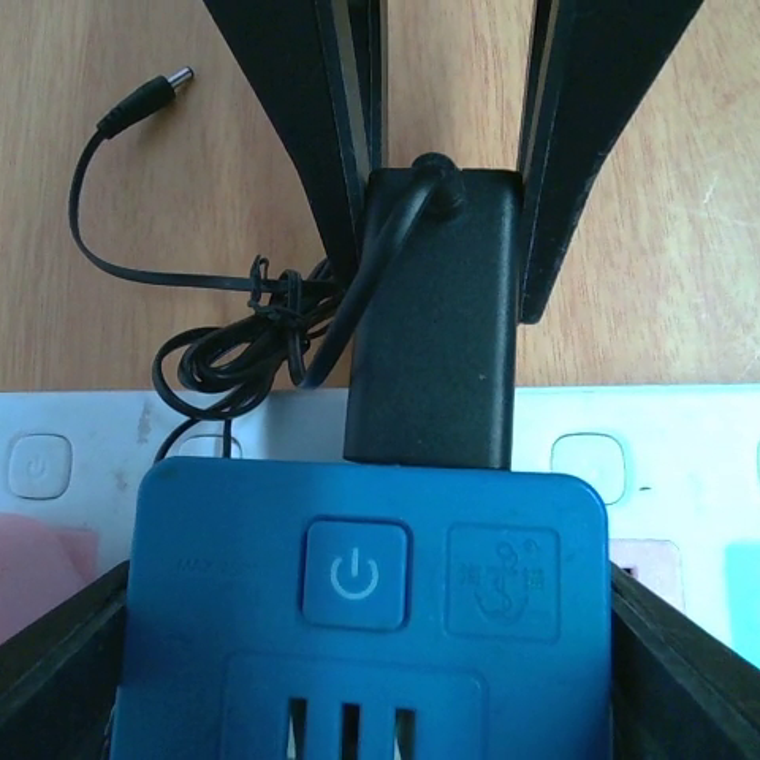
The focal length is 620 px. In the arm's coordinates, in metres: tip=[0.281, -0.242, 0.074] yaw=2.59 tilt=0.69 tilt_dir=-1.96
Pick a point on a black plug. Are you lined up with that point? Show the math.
Black plug: pixel (159, 94)
Where the gripper would land if it went straight down: (363, 594)
Gap right in the picture ~ -0.073 m
Gap up in the picture ~ 0.140 m
Picture right, in the arm's axes = (cos(yaw), sin(yaw)) = (cos(2.59), sin(2.59)) = (-0.852, 0.524)
Picture up, in the arm's axes = (-sin(yaw), cos(yaw)) = (-0.524, -0.852)
Move = gap right * picture right + gap up * picture up = -0.073 * (-0.852, 0.524) + 0.140 * (-0.524, -0.852) = (-0.011, -0.158) m
Target = tip + move = (0.281, -0.242) + (-0.011, -0.158) = (0.270, -0.400) m
Length of the move = sqrt((-0.011)**2 + (-0.158)**2) = 0.158 m
Lined up (within 0.02 m)? 0.158 >= 0.02, so no
